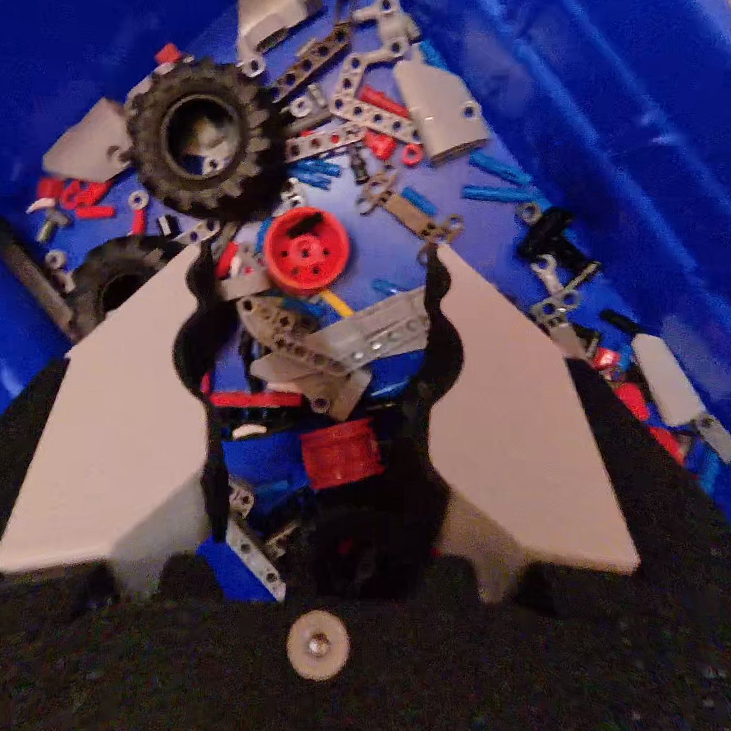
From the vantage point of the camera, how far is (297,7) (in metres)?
0.171

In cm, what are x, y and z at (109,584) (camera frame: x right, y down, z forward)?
(-3.2, 2.6, 6.3)

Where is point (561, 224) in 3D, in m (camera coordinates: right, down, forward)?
(0.070, -0.053, 0.185)

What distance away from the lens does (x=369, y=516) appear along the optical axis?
20.0cm

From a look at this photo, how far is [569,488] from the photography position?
7.5cm

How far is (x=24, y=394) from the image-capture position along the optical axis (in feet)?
0.268

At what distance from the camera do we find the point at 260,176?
0.545 ft

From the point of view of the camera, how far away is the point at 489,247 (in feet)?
0.656

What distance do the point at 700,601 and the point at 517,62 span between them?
14.2cm

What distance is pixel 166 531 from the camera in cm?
6.8

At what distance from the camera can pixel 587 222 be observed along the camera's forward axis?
18.0 centimetres

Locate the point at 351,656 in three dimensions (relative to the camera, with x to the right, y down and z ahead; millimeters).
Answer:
(-2, 28, 54)

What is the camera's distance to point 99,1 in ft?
0.453
